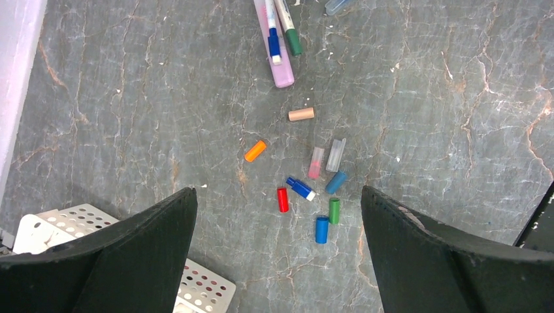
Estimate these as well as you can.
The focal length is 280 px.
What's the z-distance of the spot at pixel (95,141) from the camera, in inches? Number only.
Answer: 16.5
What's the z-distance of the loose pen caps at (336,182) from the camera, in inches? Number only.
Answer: 13.7
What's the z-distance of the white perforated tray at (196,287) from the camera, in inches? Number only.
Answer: 14.2
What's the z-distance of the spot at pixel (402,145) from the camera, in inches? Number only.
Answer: 13.3
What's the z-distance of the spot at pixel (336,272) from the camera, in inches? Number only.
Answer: 14.7
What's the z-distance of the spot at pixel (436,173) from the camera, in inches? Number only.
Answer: 13.1
